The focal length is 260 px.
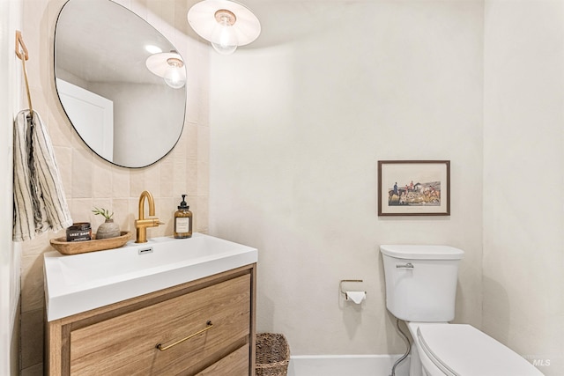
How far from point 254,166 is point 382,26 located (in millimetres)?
1190

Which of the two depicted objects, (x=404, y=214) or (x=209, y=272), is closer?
(x=209, y=272)

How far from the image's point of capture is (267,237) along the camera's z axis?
1652mm

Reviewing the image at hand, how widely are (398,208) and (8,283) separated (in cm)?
173

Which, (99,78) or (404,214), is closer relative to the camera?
(99,78)

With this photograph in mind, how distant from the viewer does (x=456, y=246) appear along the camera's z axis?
1633 mm

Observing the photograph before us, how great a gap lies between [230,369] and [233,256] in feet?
1.56

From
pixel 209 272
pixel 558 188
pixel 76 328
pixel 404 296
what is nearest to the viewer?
pixel 76 328

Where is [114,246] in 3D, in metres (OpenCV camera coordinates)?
(-0.73, 0.25, 1.14)

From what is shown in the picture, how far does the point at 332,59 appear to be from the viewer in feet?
5.38

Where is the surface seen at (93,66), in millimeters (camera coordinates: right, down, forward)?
(-870, -562, 1208)

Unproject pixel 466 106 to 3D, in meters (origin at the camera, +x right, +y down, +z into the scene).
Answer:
(1.16, -0.51, 1.63)

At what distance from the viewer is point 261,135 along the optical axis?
1.64 m

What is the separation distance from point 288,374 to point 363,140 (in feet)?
5.00

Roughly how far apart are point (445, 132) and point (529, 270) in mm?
857

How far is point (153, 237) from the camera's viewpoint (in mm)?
1403

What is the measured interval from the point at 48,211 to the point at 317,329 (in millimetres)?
1513

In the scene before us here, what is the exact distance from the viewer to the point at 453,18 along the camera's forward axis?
1.63 m

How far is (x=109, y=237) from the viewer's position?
1.15 metres

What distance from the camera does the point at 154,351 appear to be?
2.80 ft

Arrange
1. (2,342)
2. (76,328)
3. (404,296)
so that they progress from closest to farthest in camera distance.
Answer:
(2,342) < (76,328) < (404,296)

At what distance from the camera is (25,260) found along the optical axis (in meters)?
1.00

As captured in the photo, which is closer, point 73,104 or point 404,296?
point 73,104
